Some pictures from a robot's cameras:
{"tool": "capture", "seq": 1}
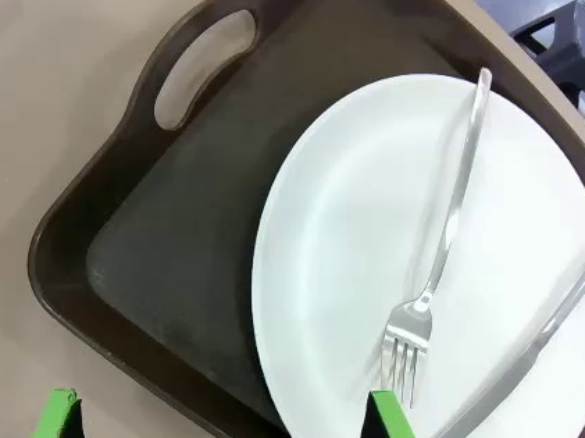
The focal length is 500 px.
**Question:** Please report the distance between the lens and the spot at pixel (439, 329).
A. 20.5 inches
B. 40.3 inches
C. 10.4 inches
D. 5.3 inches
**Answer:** C.

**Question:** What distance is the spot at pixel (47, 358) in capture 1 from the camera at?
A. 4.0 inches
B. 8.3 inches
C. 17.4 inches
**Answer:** B.

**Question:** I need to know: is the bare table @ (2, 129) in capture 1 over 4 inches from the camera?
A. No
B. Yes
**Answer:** B.

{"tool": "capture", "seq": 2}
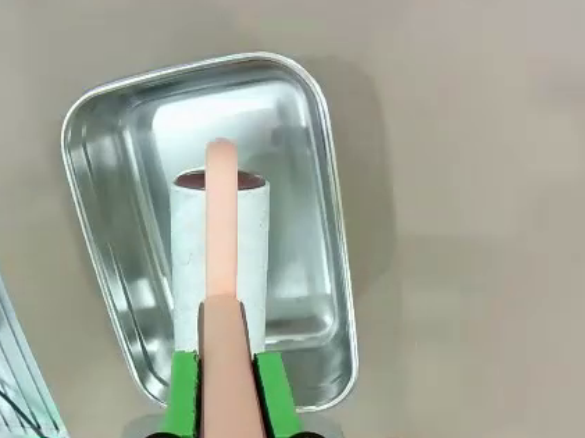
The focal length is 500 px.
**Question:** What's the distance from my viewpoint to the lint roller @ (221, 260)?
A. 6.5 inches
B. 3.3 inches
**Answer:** A.

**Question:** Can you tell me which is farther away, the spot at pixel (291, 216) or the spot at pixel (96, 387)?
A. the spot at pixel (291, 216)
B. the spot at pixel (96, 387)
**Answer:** B.

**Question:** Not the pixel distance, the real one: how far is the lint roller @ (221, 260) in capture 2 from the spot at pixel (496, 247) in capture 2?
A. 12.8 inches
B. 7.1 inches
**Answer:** B.

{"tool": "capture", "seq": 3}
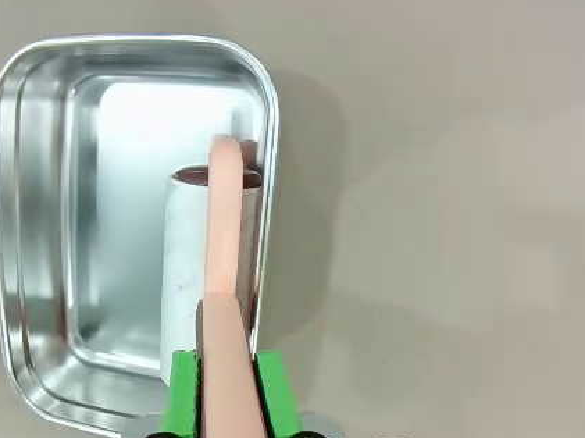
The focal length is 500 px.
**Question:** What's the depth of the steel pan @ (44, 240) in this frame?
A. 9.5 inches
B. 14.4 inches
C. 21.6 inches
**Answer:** A.

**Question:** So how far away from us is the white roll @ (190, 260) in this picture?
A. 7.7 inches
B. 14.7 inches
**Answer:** A.

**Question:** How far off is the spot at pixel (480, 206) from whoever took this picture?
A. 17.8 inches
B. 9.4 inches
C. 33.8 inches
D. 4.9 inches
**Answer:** B.

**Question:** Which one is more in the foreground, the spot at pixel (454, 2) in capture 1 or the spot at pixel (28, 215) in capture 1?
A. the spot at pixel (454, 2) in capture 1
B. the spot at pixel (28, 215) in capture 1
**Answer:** B.

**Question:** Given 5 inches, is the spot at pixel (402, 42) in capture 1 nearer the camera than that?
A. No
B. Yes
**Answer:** A.

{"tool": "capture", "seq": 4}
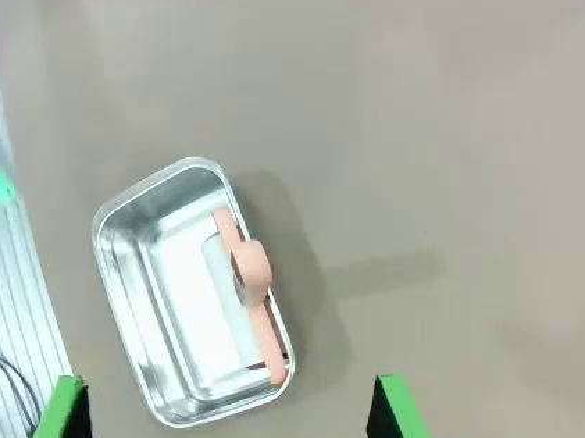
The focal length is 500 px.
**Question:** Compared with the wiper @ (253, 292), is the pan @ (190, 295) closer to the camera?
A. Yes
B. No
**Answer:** B.

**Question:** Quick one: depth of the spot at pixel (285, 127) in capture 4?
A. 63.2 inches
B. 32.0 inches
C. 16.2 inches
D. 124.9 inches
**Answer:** C.

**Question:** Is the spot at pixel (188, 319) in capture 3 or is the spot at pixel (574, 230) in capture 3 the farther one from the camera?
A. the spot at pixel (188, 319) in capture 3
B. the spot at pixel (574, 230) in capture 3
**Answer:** B.

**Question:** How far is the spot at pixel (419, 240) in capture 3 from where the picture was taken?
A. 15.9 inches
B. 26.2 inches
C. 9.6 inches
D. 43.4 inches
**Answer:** C.

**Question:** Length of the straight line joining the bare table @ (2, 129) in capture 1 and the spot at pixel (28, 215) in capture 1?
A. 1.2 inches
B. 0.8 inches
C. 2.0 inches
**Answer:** C.

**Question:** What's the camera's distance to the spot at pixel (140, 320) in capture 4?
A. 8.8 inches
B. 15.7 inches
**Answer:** B.

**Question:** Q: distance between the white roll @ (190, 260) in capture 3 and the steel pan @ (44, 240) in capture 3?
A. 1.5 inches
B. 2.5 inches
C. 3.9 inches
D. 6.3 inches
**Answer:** C.

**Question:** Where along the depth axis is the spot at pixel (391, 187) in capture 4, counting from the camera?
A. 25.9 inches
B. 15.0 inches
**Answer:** B.

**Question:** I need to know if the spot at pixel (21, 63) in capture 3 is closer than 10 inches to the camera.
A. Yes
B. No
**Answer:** A.

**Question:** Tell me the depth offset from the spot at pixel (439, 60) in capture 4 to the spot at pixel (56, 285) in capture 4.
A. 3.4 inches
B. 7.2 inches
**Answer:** A.

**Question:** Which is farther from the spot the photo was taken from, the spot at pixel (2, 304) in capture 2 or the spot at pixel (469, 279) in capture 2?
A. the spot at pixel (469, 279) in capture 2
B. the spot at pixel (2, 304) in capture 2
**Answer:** B.

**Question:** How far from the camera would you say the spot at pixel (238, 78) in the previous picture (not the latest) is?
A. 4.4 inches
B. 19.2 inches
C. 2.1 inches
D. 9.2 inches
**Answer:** D.

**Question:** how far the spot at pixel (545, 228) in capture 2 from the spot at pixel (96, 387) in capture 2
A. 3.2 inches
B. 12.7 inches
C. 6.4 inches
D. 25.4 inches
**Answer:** B.

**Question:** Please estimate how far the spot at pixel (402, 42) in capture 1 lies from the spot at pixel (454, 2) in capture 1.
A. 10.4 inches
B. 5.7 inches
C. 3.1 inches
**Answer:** C.

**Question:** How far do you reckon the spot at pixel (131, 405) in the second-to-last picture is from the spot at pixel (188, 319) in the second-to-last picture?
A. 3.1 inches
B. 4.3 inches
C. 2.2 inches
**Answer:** A.

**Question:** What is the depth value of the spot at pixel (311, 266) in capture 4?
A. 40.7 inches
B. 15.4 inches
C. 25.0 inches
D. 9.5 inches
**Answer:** B.

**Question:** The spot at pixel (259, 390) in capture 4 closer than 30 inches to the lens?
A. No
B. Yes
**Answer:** B.

